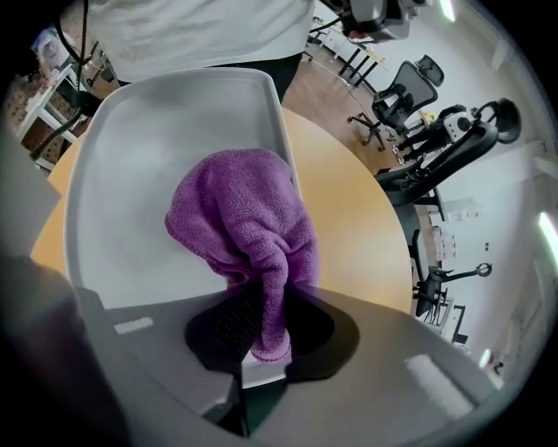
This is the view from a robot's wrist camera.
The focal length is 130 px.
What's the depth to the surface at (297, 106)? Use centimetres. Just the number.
108.8
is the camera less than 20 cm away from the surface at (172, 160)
yes
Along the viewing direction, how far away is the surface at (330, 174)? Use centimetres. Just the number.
17.8
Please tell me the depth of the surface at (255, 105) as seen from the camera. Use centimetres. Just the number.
14.6
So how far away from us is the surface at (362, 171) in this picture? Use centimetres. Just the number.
20.1
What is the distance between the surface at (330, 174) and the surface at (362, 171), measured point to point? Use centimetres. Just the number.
7.8
